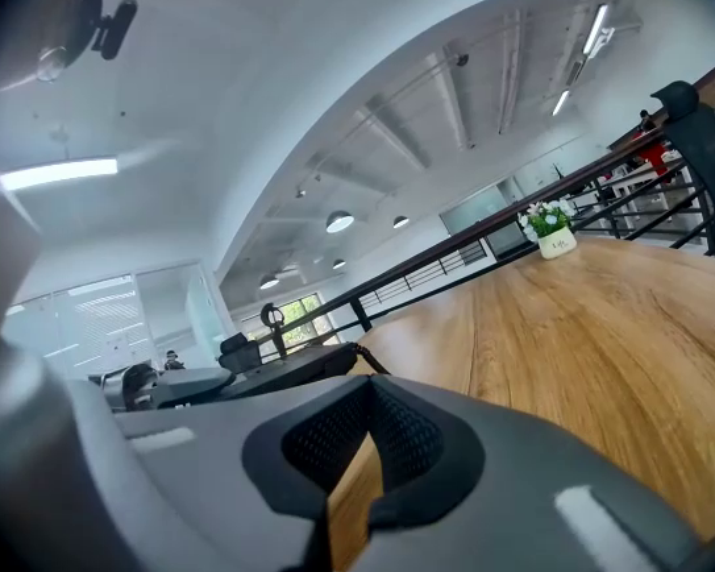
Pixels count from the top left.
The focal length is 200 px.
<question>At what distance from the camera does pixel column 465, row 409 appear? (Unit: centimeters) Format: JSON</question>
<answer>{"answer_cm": 6.5}</answer>
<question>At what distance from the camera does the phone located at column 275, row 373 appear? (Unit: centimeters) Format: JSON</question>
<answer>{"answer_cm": 20.2}</answer>
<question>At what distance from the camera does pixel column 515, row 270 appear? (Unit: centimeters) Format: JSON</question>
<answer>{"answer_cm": 59.2}</answer>
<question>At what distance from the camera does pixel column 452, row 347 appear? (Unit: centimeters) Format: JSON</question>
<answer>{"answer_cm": 39.4}</answer>
